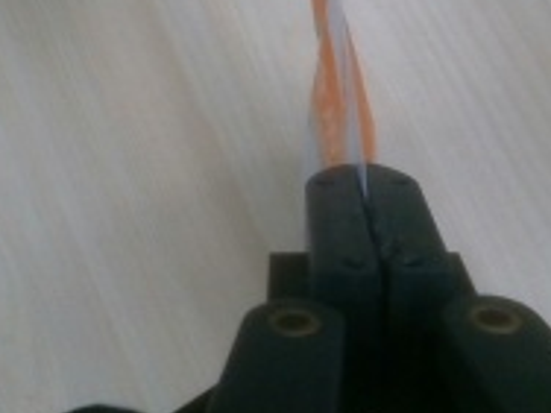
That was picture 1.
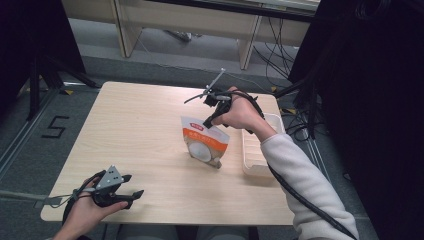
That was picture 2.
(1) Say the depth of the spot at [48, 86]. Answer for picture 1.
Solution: 311 mm.
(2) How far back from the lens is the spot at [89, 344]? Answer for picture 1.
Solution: 305 mm.
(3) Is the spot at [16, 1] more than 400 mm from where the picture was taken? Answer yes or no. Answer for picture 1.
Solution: No.
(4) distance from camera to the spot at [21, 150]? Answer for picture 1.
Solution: 311 mm.
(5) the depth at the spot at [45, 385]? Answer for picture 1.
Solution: 306 mm.
